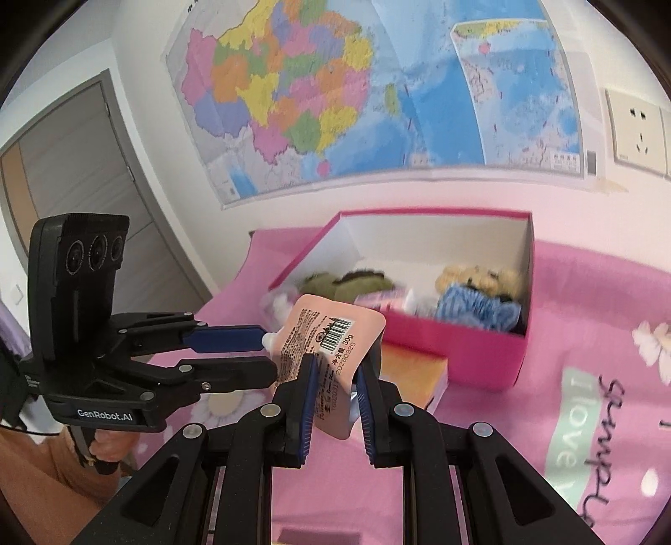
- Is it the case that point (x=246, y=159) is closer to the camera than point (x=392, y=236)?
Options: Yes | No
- No
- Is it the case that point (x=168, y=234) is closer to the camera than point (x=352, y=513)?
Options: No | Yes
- No
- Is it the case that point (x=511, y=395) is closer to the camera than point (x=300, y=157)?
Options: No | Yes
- Yes
